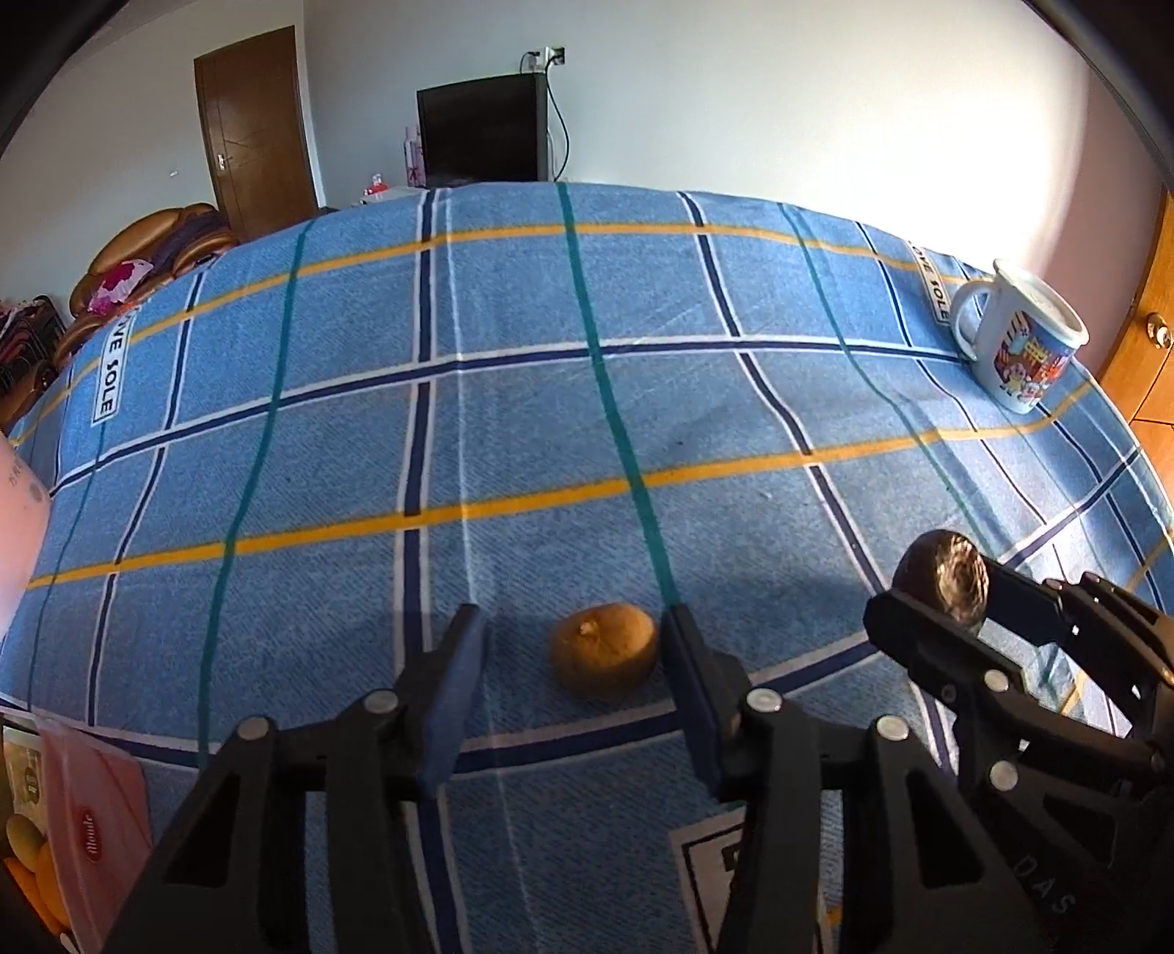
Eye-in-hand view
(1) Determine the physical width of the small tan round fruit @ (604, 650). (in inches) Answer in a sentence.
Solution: A grasp on the small tan round fruit @ (604, 650) requires a jaw opening of about 1.1 in.
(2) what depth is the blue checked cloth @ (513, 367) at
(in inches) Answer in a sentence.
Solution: From where the picture was taken, the blue checked cloth @ (513, 367) is about 7.5 in away.
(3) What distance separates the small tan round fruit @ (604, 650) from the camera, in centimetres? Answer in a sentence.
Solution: The estimated depth of the small tan round fruit @ (604, 650) from the camera is 10.2 cm.
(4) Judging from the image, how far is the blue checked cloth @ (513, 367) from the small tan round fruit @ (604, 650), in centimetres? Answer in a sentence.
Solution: The segment joining the blue checked cloth @ (513, 367) and the small tan round fruit @ (604, 650) has a length of 13.5 cm.
